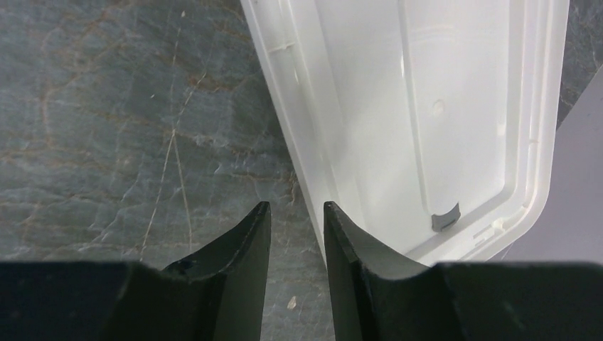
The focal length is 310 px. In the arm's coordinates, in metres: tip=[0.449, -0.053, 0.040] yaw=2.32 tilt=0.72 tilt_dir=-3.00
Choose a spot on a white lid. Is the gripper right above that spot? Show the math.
White lid: pixel (413, 83)
Going straight down, the gripper lands at: (273, 186)
Offset right in the picture ≈ 0.092 m
Offset up in the picture ≈ 0.055 m
Picture right, in the arm's axes = (cos(yaw), sin(yaw)) = (cos(2.32), sin(2.32)) = (-0.681, 0.732)
Picture up, in the arm's axes = (-sin(yaw), cos(yaw)) = (-0.732, -0.681)
Move = offset right · picture right + offset up · picture up = 0.092 · (-0.681, 0.732) + 0.055 · (-0.732, -0.681) = (-0.103, 0.030) m
Goal = tip + move = (0.449, -0.053) + (-0.103, 0.030) = (0.346, -0.023) m
Length of the move = √((-0.103)² + 0.030²) = 0.107 m
Lined up (within 0.02 m)? 0.107 ≥ 0.02, so no
